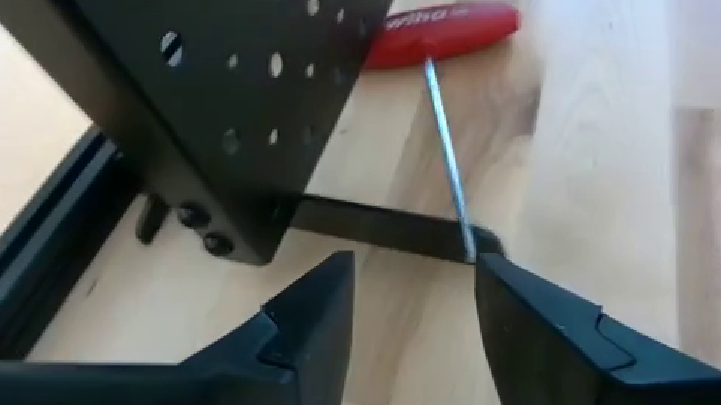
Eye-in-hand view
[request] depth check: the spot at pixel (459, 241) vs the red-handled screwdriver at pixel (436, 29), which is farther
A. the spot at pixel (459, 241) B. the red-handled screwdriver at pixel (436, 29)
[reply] B
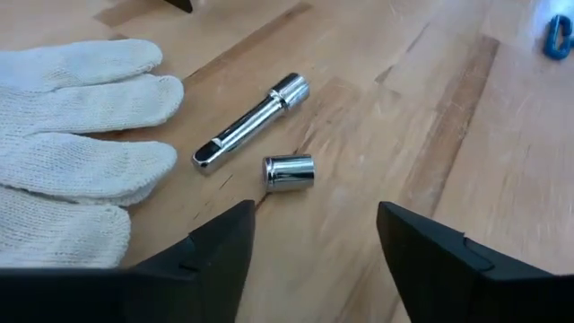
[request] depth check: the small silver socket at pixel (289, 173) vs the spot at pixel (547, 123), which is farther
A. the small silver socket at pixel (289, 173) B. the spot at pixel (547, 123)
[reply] B
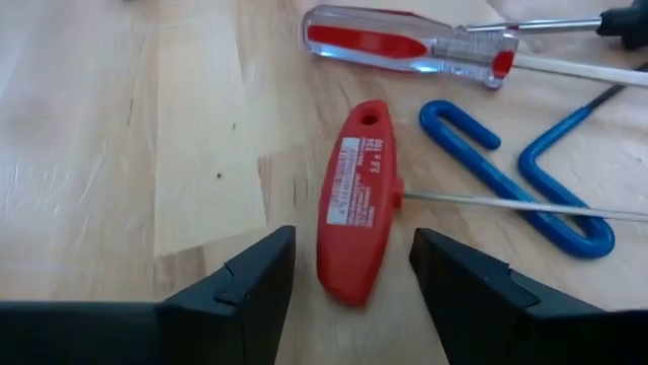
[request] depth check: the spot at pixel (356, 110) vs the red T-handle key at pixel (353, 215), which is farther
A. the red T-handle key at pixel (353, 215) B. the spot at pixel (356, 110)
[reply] B
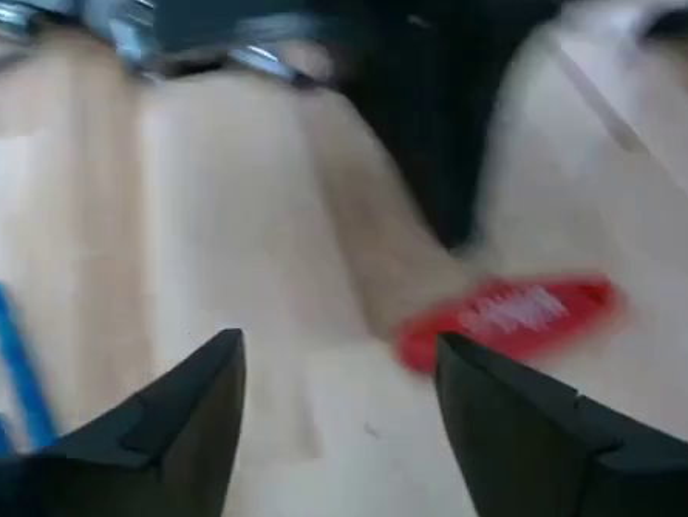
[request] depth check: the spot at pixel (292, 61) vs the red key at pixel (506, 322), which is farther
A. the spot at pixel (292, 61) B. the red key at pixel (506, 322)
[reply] A
